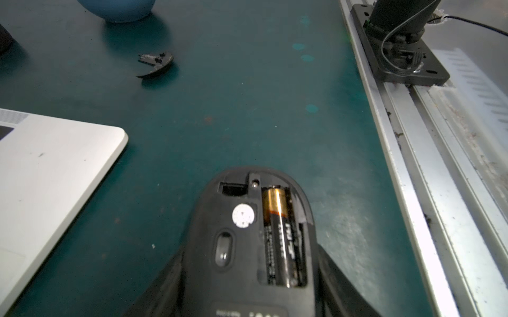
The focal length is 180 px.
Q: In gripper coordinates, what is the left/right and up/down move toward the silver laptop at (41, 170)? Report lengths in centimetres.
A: left 14.1 cm; up 2.5 cm
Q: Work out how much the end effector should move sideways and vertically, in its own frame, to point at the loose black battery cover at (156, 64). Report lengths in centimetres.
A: left 10.9 cm; up 8.2 cm
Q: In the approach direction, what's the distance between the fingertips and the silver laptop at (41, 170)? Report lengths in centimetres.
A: about 3.9 cm
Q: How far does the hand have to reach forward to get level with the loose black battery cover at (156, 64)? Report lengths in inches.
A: about 6.4 in
